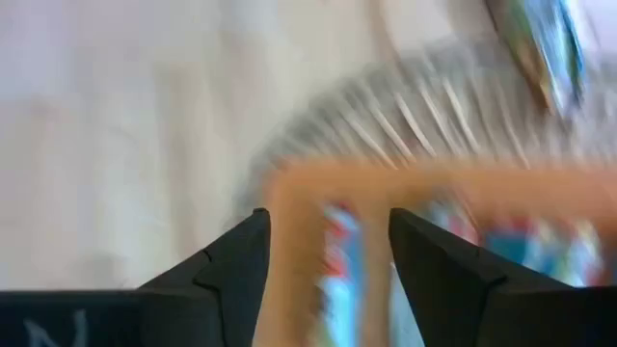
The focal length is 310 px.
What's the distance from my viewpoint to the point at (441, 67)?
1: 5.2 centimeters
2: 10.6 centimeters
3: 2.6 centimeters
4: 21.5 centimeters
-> 4
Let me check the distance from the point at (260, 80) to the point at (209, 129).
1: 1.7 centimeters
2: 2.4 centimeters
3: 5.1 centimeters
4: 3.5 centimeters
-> 3
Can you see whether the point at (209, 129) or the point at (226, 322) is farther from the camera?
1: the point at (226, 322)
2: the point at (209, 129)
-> 2
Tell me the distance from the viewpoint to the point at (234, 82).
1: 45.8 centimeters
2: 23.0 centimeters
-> 2
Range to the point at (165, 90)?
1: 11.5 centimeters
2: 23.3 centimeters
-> 2
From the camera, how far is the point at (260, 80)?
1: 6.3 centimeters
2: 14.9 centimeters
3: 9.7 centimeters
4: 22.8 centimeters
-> 4
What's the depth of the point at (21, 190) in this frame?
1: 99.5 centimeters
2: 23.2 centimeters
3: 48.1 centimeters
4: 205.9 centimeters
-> 2
